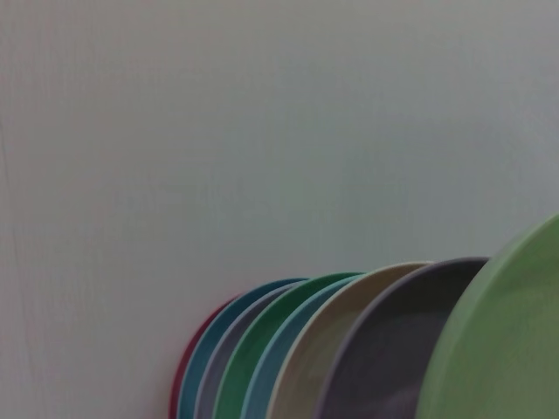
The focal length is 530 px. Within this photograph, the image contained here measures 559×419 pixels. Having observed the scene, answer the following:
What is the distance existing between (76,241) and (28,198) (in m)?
0.048

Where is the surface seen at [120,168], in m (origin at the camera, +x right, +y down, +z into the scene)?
(-0.123, -0.035, 0.429)

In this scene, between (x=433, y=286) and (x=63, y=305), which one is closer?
(x=433, y=286)

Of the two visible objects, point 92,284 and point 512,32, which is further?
point 512,32

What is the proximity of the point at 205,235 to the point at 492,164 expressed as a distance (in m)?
0.275

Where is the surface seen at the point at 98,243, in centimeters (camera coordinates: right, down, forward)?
(-13.8, 2.5, 42.1)

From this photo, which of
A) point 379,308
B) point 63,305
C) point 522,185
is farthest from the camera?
point 522,185

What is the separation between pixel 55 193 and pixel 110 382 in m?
0.152

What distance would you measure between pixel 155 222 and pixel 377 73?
0.783ft

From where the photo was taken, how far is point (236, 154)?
1.496 feet

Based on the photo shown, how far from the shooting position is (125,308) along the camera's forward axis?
0.422 meters

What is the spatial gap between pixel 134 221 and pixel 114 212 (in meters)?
0.016

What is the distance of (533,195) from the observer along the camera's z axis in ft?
1.664

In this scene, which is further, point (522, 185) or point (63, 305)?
point (522, 185)

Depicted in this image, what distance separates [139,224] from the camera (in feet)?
1.413

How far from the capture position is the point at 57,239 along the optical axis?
41.3 centimetres

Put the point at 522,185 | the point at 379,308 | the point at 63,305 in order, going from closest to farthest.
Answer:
1. the point at 379,308
2. the point at 63,305
3. the point at 522,185

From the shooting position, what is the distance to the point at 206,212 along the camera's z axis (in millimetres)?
447

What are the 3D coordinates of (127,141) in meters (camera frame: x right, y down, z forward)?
(-0.118, -0.057, 0.431)

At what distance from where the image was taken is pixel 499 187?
19.78 inches

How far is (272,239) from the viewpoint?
462mm

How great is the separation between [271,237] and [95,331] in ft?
0.523

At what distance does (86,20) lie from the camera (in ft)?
1.388
